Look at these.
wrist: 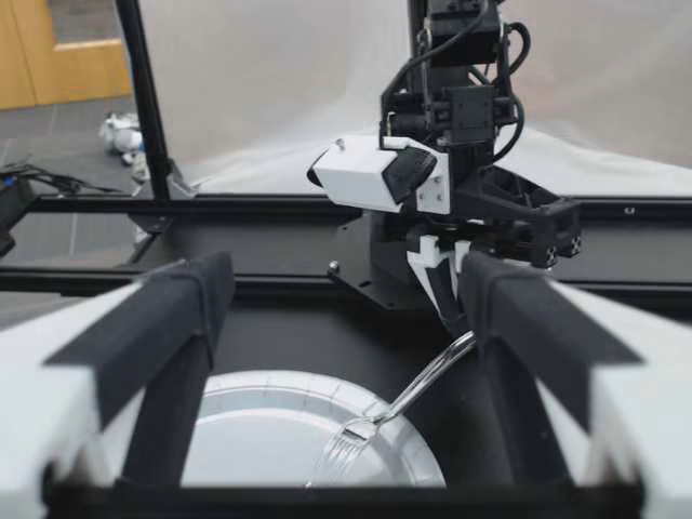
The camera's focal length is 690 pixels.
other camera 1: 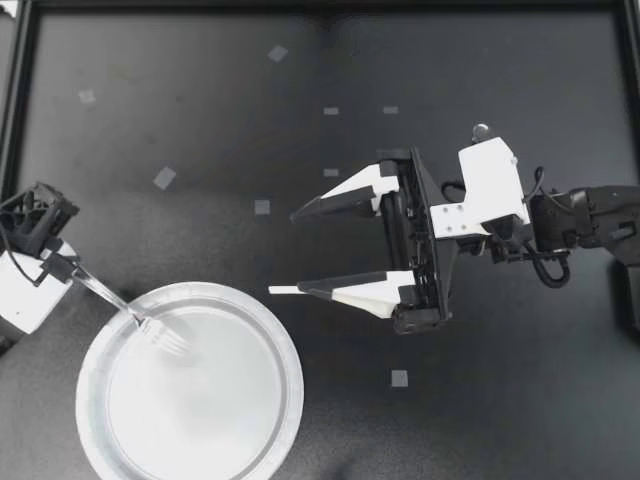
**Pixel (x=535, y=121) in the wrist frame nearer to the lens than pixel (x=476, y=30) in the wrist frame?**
No

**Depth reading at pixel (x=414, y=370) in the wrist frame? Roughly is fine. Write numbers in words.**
Twenty-one inches

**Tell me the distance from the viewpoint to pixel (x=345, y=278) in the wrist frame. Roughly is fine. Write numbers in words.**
Twenty-four inches

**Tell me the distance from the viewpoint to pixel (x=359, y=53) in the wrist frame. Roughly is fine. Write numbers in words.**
Thirty-one inches

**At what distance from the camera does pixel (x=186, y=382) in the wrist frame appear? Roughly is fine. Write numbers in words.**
Four inches

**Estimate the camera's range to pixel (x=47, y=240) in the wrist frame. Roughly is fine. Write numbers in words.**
Eighty-five inches

